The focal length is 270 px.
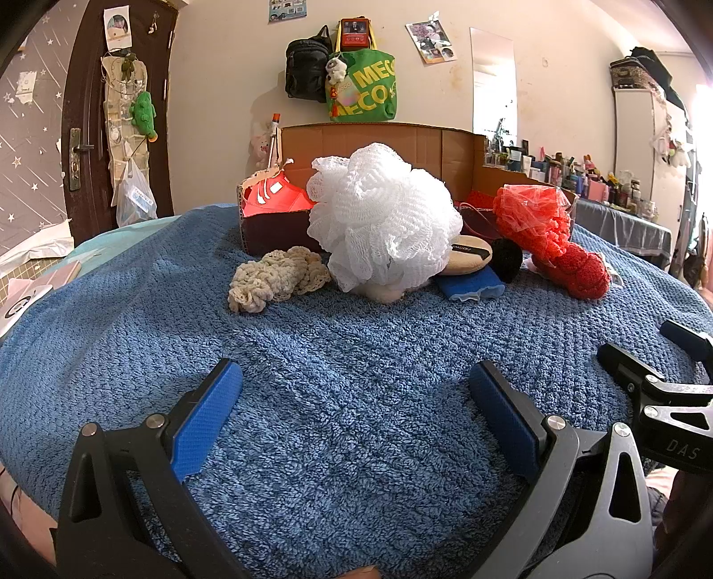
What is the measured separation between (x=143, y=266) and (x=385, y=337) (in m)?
0.24

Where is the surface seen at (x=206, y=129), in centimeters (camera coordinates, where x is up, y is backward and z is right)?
(85.0, -117.6, -80.4)

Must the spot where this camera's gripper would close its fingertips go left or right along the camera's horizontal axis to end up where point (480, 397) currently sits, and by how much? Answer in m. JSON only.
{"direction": "right", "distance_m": 0.048}

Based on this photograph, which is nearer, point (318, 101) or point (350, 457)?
point (350, 457)

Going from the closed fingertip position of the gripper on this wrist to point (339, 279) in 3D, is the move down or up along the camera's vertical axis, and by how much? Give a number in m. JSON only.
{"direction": "up", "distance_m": 0.037}

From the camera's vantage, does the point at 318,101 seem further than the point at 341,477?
Yes

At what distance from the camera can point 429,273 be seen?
145 millimetres

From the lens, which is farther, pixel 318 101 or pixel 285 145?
pixel 318 101

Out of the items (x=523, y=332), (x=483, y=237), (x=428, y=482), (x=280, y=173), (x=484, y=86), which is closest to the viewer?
(x=428, y=482)

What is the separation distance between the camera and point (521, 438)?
60 millimetres

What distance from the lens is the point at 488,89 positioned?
1.10 meters

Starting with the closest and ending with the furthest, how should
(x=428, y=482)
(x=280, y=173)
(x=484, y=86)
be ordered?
(x=428, y=482)
(x=280, y=173)
(x=484, y=86)

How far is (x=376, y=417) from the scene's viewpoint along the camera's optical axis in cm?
8.8

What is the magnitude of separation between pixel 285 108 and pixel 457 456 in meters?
1.49

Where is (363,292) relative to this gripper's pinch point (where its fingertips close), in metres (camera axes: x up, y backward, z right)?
(0.030, -0.034, 0.006)

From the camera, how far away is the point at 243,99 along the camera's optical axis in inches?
44.03

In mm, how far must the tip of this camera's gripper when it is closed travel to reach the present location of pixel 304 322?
32

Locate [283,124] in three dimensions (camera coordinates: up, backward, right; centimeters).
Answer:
(80.9, -119.6, -35.7)

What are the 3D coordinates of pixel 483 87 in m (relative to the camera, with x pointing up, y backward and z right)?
(1.081, -1.102, 0.713)

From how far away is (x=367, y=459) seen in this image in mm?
73

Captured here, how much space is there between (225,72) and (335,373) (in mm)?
1643

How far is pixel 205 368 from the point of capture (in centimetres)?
10.7

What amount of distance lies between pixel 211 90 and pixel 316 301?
1.59 m

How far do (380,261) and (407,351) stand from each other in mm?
46

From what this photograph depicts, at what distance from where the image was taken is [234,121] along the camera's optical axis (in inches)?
46.13

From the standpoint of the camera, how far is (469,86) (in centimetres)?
110.4

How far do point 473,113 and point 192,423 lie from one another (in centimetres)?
163.0
